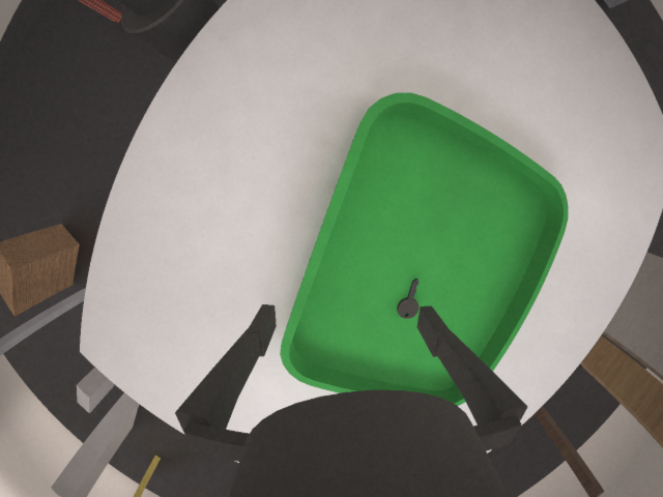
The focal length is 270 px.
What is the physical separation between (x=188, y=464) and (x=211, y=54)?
2.858 metres

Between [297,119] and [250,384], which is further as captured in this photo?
[250,384]

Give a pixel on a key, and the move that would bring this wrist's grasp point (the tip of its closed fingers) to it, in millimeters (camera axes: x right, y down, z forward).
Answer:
(409, 302), offset (57, 2, 55)

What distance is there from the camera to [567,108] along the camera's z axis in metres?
0.180

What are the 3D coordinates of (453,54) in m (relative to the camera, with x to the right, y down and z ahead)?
(0.106, -0.169, 0.176)

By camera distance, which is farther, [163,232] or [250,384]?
[250,384]

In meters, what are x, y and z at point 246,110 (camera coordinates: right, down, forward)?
(-0.069, -0.112, 0.191)

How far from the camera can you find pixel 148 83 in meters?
0.935

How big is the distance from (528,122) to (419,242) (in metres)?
0.164

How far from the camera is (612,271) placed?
8.86 inches

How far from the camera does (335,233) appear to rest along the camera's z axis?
0.213 m

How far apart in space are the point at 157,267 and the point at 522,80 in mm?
399

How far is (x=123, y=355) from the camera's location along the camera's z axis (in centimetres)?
25.7

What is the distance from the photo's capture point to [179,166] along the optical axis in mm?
202

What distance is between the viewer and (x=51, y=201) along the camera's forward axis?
3.508 ft

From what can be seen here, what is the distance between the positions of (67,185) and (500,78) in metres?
1.980

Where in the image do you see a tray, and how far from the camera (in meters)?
[432, 232], 0.212 meters

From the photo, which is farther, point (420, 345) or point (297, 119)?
point (420, 345)

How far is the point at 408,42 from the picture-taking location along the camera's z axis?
0.175m
